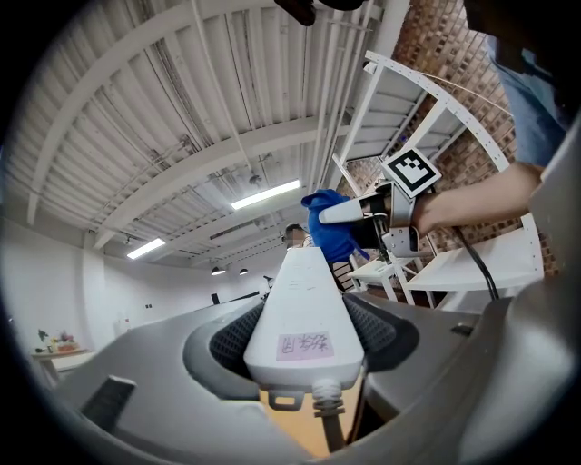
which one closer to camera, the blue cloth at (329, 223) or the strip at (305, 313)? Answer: strip
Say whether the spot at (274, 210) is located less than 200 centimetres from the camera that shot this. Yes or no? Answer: no
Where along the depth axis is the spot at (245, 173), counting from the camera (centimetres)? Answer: 220.3
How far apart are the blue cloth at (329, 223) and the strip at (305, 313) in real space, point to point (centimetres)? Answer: 16.2
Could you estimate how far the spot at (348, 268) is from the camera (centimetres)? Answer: 328.9
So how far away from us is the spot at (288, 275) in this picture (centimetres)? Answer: 12.2
